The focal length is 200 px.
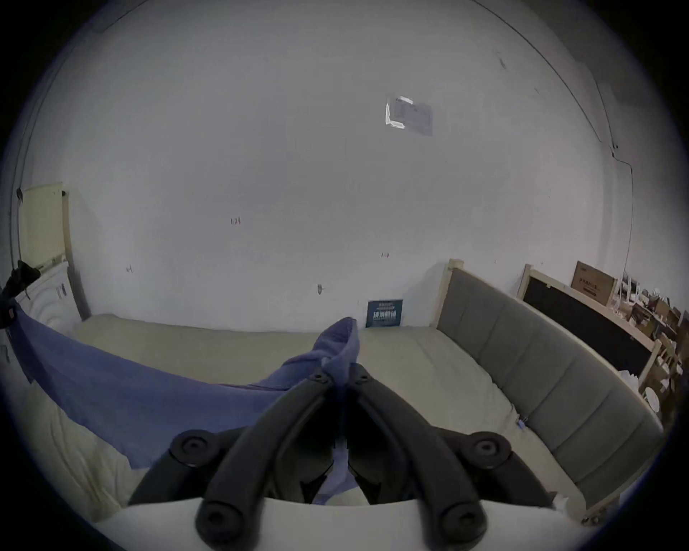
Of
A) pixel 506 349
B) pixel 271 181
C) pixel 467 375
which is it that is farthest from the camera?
pixel 271 181

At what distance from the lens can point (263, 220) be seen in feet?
2.32

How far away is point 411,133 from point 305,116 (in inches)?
16.98

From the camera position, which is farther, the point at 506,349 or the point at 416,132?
the point at 416,132

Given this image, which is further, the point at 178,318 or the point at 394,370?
the point at 178,318

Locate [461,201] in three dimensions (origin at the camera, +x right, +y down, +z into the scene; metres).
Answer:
(0.554, -0.352, 0.827)

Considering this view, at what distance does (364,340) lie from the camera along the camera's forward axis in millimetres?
830

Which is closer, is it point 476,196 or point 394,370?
point 394,370

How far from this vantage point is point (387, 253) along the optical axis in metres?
0.84

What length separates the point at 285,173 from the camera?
66.5cm

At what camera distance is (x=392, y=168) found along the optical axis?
28.61 inches

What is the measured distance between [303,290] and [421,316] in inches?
23.91

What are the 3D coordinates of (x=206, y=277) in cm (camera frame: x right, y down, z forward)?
(-57.6, 0.7, 72.8)

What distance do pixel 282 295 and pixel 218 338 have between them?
13.28 inches

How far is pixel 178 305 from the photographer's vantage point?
0.73 metres

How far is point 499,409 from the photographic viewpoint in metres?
0.41

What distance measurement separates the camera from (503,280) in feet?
3.48

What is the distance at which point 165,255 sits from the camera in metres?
0.66

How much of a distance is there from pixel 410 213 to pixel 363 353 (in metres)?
0.60

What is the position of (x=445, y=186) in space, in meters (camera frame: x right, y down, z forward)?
(0.450, -0.402, 0.789)

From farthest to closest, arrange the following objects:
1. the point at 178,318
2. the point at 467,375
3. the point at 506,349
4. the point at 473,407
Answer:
the point at 178,318
the point at 467,375
the point at 506,349
the point at 473,407

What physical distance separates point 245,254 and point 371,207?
52.6cm

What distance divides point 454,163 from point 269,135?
2.617 ft
